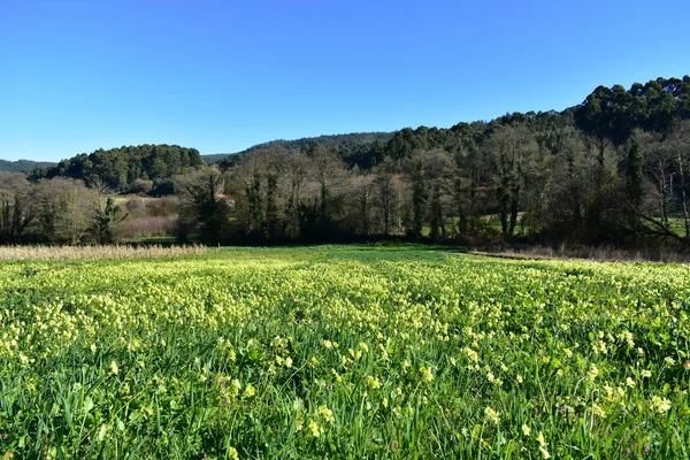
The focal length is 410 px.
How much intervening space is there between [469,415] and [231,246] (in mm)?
60602

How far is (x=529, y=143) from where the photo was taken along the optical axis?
58.8m

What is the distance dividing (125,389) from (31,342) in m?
3.03

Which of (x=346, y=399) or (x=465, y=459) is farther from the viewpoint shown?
(x=346, y=399)

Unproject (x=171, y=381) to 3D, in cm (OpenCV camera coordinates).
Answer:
(-136, 119, 321)

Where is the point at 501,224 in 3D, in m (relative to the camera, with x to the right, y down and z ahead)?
(23.51, -0.77, 61.16)

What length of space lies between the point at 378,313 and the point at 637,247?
39.5m

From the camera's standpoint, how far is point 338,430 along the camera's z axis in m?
2.48

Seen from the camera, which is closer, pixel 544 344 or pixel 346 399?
pixel 346 399

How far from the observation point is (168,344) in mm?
4324

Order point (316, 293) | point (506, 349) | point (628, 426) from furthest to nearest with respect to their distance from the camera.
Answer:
1. point (316, 293)
2. point (506, 349)
3. point (628, 426)

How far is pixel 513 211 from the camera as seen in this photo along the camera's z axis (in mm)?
57062

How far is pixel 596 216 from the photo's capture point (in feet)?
137

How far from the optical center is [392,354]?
421 centimetres

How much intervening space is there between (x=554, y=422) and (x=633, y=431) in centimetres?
45

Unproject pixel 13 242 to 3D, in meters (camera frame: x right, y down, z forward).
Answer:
(-59.40, 2.16, 73.12)

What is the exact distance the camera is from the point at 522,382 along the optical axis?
363 centimetres

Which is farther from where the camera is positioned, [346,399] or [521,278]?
[521,278]

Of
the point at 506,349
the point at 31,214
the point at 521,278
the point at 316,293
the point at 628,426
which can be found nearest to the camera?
the point at 628,426

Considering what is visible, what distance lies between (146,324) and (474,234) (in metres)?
56.5

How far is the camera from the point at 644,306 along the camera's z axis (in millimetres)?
7355

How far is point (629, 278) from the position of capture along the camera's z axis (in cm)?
1140

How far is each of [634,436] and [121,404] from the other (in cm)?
342
